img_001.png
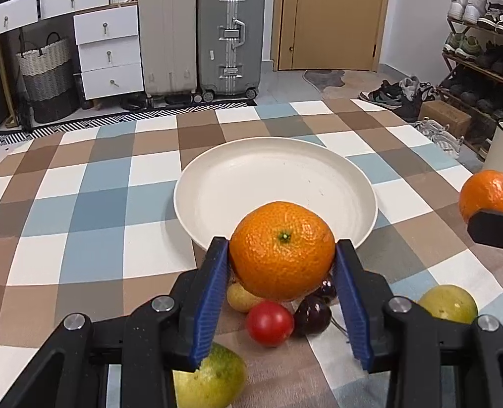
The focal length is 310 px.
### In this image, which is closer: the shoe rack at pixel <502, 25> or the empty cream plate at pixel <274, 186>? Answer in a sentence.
Of the shoe rack at pixel <502, 25> and the empty cream plate at pixel <274, 186>, the lower depth value goes to the empty cream plate.

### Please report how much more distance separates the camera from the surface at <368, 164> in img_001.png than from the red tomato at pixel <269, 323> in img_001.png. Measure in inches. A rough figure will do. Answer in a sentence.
Subtracting the depth of the red tomato at pixel <269, 323> in img_001.png from that of the surface at <368, 164> in img_001.png gives 7 inches.

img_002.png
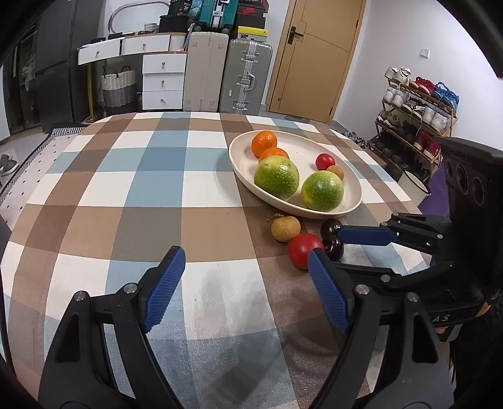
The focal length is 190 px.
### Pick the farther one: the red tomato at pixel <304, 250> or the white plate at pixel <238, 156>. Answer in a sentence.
From the camera's viewpoint, the farther of the red tomato at pixel <304, 250> and the white plate at pixel <238, 156> is the white plate.

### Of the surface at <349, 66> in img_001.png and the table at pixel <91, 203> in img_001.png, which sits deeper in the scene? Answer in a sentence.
In terms of distance to the camera, between the surface at <349, 66> in img_001.png and the table at pixel <91, 203> in img_001.png the larger belongs to the surface at <349, 66> in img_001.png.

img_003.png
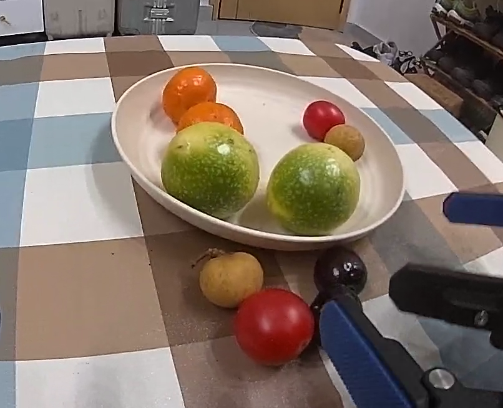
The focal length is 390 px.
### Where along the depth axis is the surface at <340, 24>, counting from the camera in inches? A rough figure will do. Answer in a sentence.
From where the picture was taken, the surface at <340, 24> is about 91 inches away.

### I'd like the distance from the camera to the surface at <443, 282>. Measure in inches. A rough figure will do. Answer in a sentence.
The z-distance from the camera to the surface at <443, 282> is 5 inches.

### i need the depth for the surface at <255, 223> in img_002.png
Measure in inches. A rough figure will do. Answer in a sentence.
The surface at <255, 223> in img_002.png is at a depth of 8 inches.

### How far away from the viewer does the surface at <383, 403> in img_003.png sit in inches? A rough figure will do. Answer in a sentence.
The range from the camera to the surface at <383, 403> in img_003.png is 3 inches.

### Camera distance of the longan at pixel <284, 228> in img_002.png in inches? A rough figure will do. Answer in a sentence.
The distance from the camera to the longan at pixel <284, 228> in img_002.png comes out to 7 inches.

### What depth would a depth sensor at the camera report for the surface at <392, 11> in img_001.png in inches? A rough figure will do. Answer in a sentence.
Looking through the camera, the surface at <392, 11> in img_001.png is about 74 inches away.

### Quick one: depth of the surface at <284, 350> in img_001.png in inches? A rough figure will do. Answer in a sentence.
The surface at <284, 350> in img_001.png appears at a camera distance of 8 inches.

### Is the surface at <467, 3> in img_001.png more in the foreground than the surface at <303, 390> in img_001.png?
nope

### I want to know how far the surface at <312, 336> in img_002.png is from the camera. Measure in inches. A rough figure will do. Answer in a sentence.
The surface at <312, 336> in img_002.png appears at a camera distance of 5 inches.

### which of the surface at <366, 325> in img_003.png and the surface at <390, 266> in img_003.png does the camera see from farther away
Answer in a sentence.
From the camera's viewpoint, the farther of the surface at <366, 325> in img_003.png and the surface at <390, 266> in img_003.png is the surface at <390, 266> in img_003.png.

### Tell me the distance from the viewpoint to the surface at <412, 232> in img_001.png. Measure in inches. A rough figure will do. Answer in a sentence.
The distance between the lens and the surface at <412, 232> in img_001.png is 11 inches.

